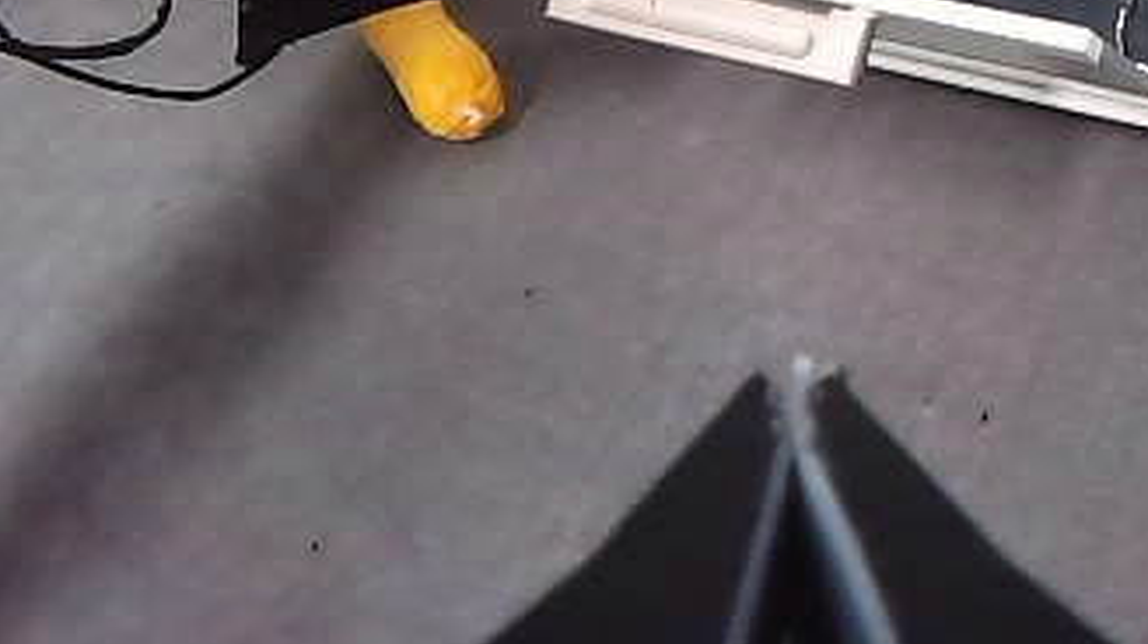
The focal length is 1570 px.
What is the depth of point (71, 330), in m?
0.74
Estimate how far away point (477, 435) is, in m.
0.66
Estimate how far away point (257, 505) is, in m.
0.66
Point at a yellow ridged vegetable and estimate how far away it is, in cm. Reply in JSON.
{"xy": [446, 78], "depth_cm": 74.5}
